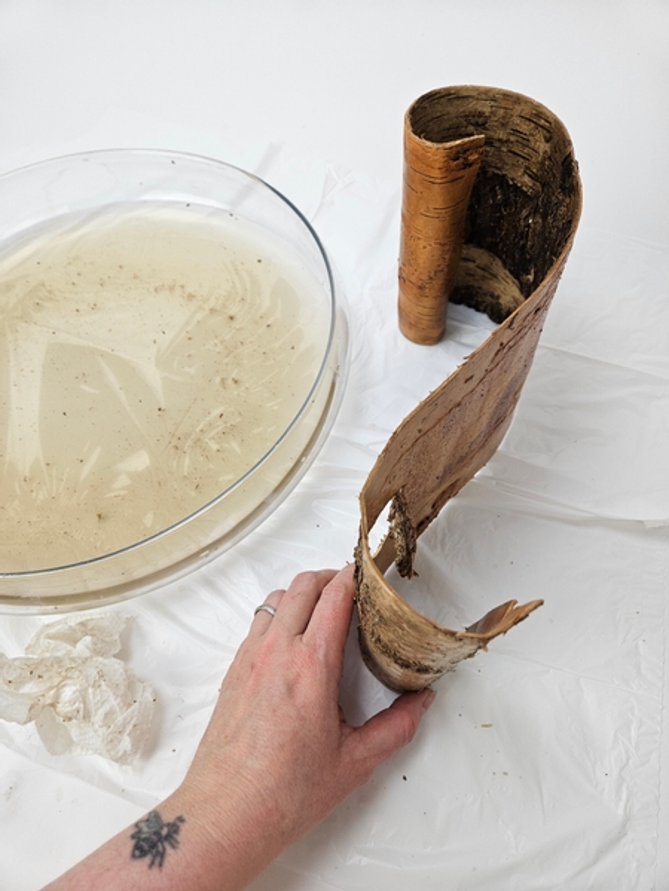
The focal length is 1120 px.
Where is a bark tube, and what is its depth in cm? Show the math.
Position in the image: (489, 380)
Edge pixels: (396, 688), (521, 95)
Apparent span = √((521 − 396)² + (688 − 95)²) = 606 px
Real span ≈ 32.0 cm
Distance = focal length × real span ÷ apparent span = 1120 × 32.0 ÷ 606 = 59.1 cm
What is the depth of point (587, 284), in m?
0.718
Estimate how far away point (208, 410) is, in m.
0.692
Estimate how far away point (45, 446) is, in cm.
69.2
